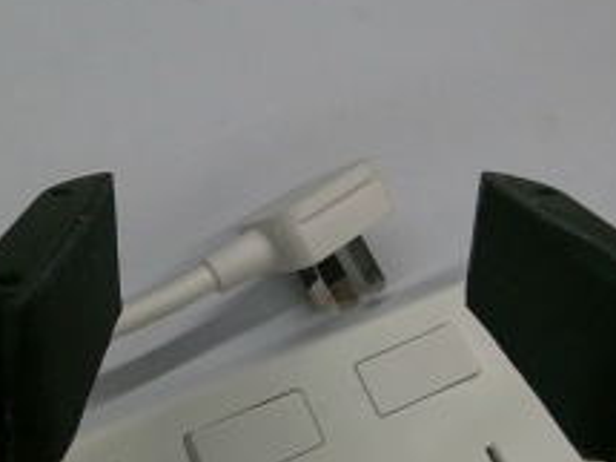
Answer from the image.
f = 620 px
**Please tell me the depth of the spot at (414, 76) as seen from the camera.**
22.8 cm

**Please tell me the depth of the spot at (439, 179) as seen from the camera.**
21.0 cm

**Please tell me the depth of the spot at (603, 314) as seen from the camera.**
8.5 cm

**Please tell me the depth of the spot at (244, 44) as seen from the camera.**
22.6 cm

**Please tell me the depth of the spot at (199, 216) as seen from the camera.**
19.2 cm

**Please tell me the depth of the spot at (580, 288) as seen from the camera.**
8.9 cm

